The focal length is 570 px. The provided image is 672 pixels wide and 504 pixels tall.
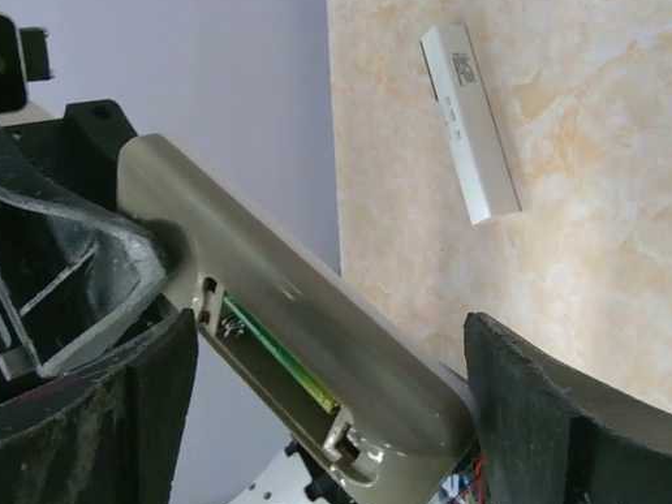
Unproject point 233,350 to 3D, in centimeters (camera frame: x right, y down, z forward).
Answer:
(-2.9, 2.8, 16.0)

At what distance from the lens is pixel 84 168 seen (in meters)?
0.232

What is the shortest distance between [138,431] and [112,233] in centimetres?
7.7

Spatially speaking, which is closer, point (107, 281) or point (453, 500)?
point (107, 281)

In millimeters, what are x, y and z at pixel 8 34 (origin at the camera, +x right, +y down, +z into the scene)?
(-138, -92, 236)

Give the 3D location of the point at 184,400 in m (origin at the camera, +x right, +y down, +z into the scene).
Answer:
(-0.036, 0.036, 0.136)

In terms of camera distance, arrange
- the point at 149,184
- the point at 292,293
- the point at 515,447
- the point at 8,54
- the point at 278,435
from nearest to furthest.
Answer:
the point at 515,447, the point at 292,293, the point at 149,184, the point at 8,54, the point at 278,435

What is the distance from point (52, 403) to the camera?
0.087 metres

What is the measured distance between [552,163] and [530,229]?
0.053 meters

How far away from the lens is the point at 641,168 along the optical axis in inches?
12.26

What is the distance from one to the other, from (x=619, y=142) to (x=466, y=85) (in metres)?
0.128

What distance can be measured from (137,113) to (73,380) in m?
0.582

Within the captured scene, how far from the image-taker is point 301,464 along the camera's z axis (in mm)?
447

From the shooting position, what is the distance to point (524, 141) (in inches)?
15.41

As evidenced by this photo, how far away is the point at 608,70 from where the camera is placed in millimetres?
321

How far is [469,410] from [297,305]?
0.154 ft

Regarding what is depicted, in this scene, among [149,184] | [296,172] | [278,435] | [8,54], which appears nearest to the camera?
[149,184]

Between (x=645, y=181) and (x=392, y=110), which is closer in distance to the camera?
(x=645, y=181)

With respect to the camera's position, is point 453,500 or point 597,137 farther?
point 453,500

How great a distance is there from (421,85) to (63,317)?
1.248 ft

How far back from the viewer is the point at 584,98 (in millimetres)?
339

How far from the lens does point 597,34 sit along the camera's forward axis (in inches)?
12.75

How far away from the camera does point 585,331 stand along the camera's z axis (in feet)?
1.211
